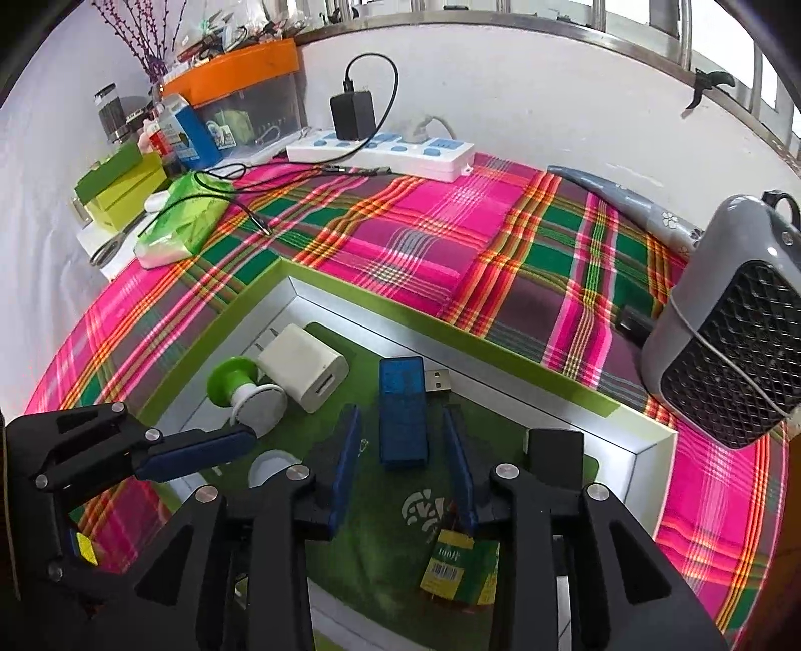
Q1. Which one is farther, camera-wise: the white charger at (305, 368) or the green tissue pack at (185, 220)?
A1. Measured from the camera, the farther of the white charger at (305, 368) and the green tissue pack at (185, 220) is the green tissue pack.

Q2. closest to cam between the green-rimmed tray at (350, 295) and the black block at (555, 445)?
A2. When the green-rimmed tray at (350, 295) and the black block at (555, 445) are compared by distance to the camera, the closer is the black block.

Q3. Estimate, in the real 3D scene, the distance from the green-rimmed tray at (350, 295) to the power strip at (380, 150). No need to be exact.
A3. From the green-rimmed tray at (350, 295) to the power strip at (380, 150) it is 0.23 metres.

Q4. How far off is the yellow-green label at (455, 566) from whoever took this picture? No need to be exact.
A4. The camera's distance to the yellow-green label at (455, 566) comes out to 0.08 metres.

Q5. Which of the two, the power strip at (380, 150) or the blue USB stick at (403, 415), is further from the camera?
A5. Between the power strip at (380, 150) and the blue USB stick at (403, 415), the more distant from the lens is the power strip.

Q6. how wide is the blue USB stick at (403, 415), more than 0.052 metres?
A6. No

